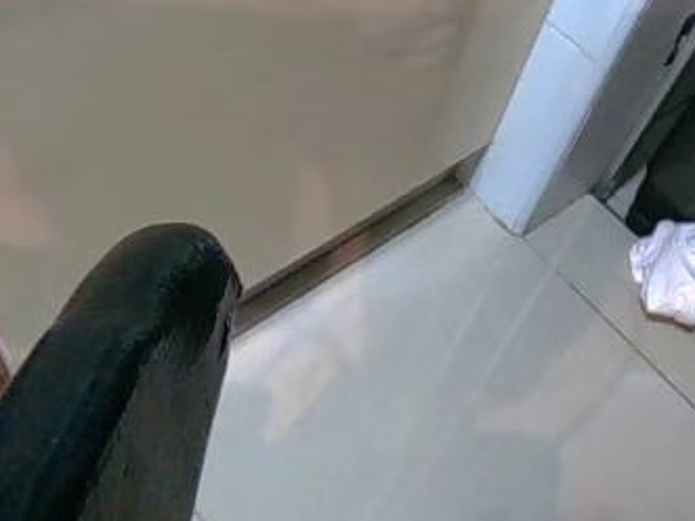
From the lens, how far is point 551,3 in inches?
31.93

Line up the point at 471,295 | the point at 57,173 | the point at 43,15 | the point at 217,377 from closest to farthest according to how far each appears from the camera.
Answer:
the point at 217,377 < the point at 43,15 < the point at 57,173 < the point at 471,295

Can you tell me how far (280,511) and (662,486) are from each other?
16.53 inches

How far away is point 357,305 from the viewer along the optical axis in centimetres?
97.5

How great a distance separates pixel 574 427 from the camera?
3.101 ft

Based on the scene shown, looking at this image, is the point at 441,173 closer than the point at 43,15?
No

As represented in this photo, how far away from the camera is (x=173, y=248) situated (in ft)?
0.31

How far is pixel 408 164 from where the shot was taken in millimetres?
886

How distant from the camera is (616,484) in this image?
920 millimetres

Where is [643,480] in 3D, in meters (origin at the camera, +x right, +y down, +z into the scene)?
(0.328, 0.243, 0.928)

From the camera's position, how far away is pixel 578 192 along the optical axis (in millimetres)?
1061

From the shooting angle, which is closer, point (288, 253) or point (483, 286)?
point (288, 253)

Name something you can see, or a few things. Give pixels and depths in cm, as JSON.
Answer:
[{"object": "white cloth", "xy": [685, 280], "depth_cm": 98.3}]

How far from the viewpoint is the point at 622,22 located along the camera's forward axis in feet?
2.52

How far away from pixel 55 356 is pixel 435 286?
94.0 cm

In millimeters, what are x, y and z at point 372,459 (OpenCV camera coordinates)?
(27, 207, 897)

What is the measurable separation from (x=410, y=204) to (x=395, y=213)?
23mm

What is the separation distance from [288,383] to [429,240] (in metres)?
0.25
